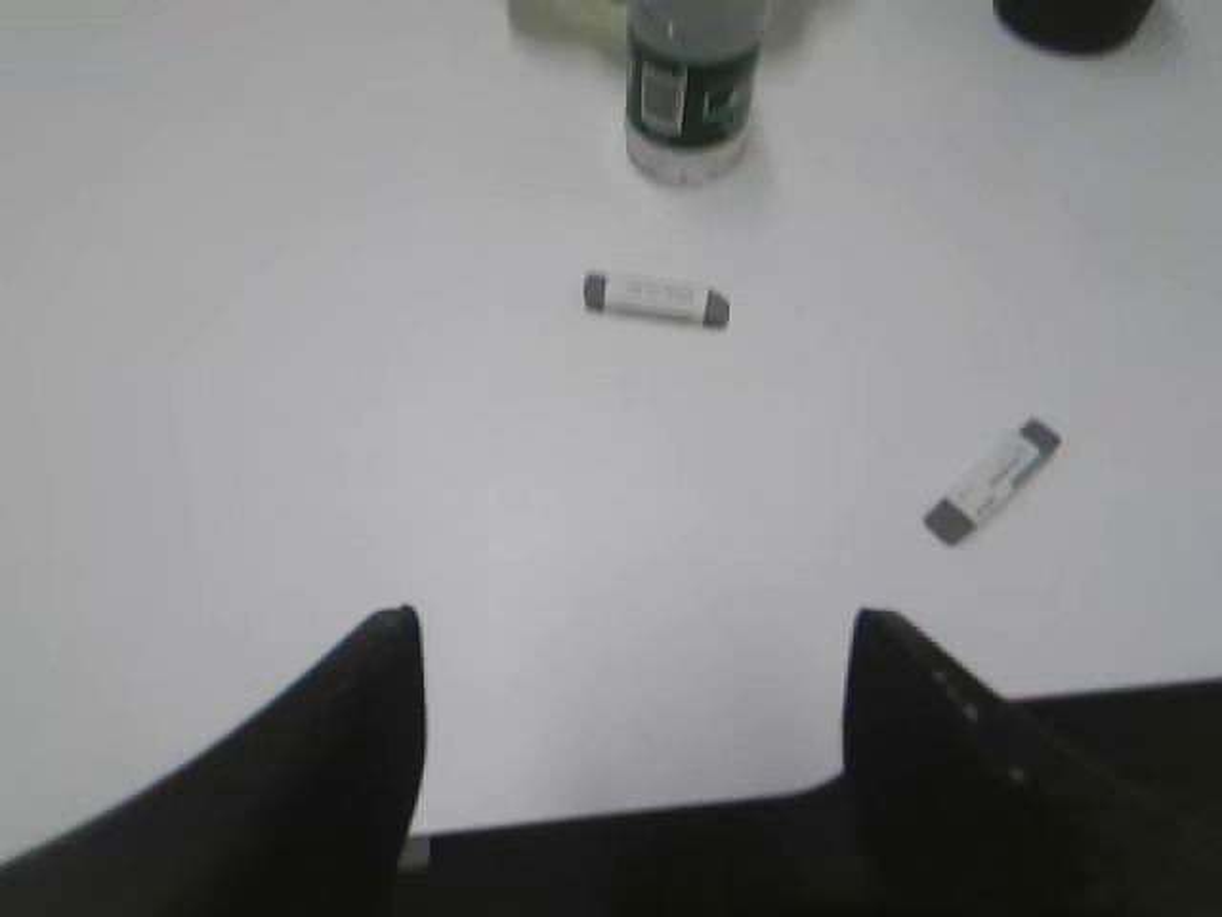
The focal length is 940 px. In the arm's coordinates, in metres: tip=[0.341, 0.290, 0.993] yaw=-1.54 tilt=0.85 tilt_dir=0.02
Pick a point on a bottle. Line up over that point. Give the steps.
Bottle: at (694, 48)
Spot straight below the gripper: (607, 838)
Offset right in the picture ≈ 0.030 m
Offset up in the picture ≈ 0.288 m
Picture right, in the arm's axes = (cos(yaw), sin(yaw)) = (cos(-1.54), sin(-1.54)) = (0.031, -1.000)
Picture up, in the arm's axes = (-sin(yaw), cos(yaw)) = (1.000, 0.031)
Move = offset right × picture right + offset up × picture up = 0.030 × (0.031, -1.000) + 0.288 × (1.000, 0.031) = (0.289, -0.021) m
New position = tip + move = (0.341, 0.290) + (0.289, -0.021) = (0.630, 0.269) m
Distance to move = √(0.289² + (-0.021)²) = 0.290 m
Lined up before the move (within 0.02 m)? 0.290 ≥ 0.02, so no
